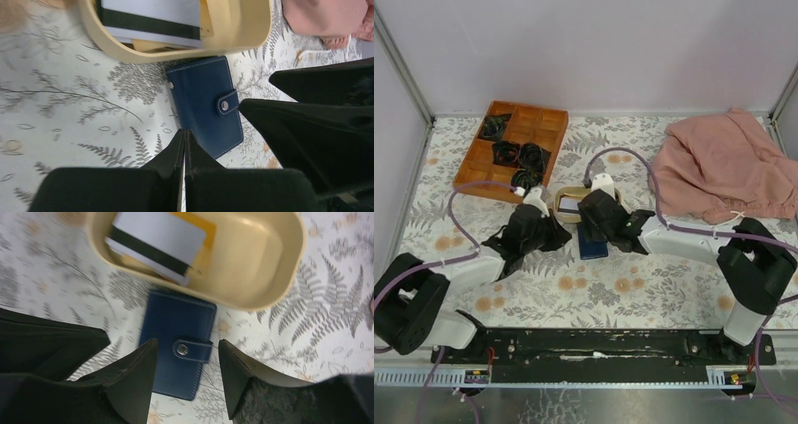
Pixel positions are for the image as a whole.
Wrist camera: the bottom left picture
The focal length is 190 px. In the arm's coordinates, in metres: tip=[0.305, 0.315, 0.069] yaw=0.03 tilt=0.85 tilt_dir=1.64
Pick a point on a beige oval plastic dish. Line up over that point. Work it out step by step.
Beige oval plastic dish: pixel (273, 265)
Where the gripper would land: (190, 337)
Gap right in the picture: about 0.088 m
Gap up in the picture: about 0.073 m
Picture right, in the arm's axes = (cos(yaw), sin(yaw)) = (cos(0.03), sin(0.03)) = (1.000, 0.030)
Picture up, in the arm's axes = (-sin(yaw), cos(yaw)) = (-0.030, 1.000)
Move = gap right * picture right + gap up * picture up = 0.088 * (1.000, 0.030) + 0.073 * (-0.030, 1.000) = (0.086, 0.076) m
New position = tip + move = (0.305, 0.315) + (0.086, 0.076) = (0.391, 0.391) m
Length of the move = sqrt(0.086^2 + 0.076^2) = 0.115 m
Already lined up (within 0.02 m)? 0.115 >= 0.02, so no
